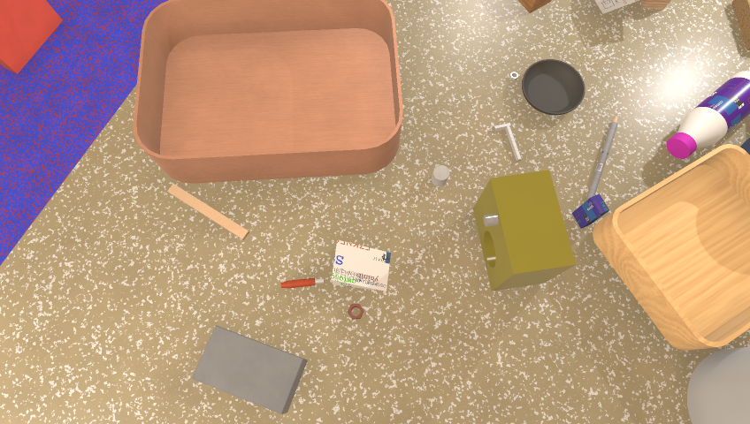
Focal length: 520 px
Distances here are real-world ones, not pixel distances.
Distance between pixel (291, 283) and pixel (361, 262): 8.2 cm
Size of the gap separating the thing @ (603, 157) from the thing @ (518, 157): 8.7 cm
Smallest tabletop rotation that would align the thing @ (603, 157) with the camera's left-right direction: 66 degrees
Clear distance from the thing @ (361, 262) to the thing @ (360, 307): 1.9 cm
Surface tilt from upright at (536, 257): 90 degrees
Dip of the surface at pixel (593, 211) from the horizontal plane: 89 degrees
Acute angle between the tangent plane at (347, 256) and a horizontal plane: 25 degrees
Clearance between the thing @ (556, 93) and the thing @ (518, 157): 3.5 cm
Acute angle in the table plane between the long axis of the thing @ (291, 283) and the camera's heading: 82 degrees
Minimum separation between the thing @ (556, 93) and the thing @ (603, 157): 4.7 cm
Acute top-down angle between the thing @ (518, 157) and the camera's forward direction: 15 degrees
